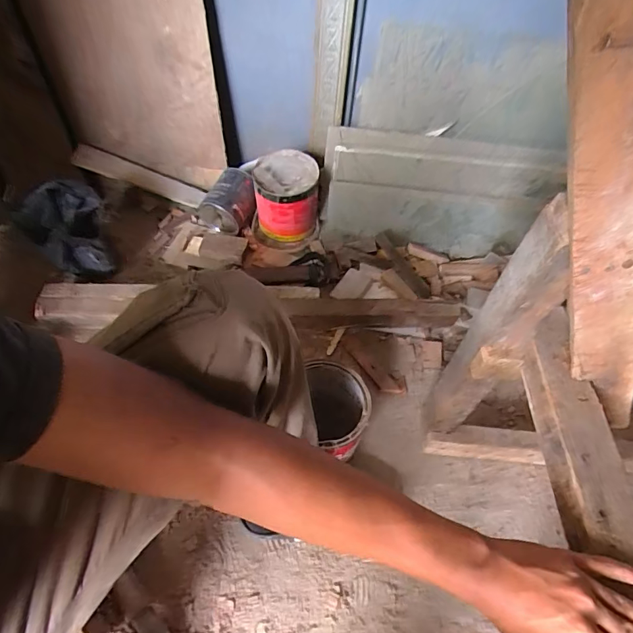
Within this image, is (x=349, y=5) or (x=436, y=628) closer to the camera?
(x=436, y=628)

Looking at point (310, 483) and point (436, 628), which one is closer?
point (310, 483)

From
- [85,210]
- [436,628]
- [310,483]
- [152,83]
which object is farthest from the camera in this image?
[152,83]

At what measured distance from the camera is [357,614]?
0.652 m

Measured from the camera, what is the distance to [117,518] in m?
0.344

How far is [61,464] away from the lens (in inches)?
9.64

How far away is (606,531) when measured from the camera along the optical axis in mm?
391

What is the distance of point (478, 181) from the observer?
984 mm

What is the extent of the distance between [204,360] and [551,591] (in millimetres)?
326

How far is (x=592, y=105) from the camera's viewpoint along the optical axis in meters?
0.255

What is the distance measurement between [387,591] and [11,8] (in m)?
1.248

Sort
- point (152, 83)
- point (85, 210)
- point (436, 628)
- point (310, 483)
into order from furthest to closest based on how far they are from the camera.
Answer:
point (152, 83)
point (85, 210)
point (436, 628)
point (310, 483)

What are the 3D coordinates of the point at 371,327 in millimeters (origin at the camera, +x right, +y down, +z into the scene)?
(117, 23, 907)

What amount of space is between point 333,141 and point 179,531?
2.763 feet

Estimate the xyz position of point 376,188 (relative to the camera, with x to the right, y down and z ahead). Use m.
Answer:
(0.139, -0.299, 0.998)

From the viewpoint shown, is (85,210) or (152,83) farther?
(152,83)

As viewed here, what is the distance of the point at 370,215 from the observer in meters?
1.029

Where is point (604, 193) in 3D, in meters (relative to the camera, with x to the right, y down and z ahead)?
(0.199, -0.085, 0.296)

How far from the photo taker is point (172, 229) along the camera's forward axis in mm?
1049

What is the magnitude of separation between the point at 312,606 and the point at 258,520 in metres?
0.444

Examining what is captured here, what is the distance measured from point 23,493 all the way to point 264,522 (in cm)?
18.6

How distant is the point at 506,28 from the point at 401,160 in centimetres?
39.1

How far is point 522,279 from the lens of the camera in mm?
451
